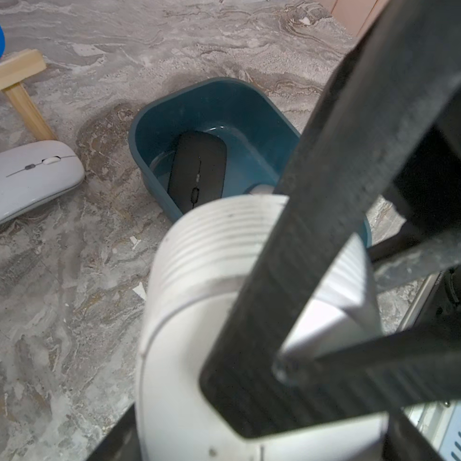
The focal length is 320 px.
For the fingers to line up with the wooden easel located at (28, 65), the hand should shift nineteen centimetres left.
Relative to the jaws, the side-to-side position of the white mouse located at (24, 177) is twenty-one centimetres left.
In the eye-in-hand camera, the up/down gap between the gripper's aim and the wooden easel located at (28, 65) is eight centimetres up.
The left-right offset of the black mouse located at (201, 153) with respect to the end effector is seven centimetres left.
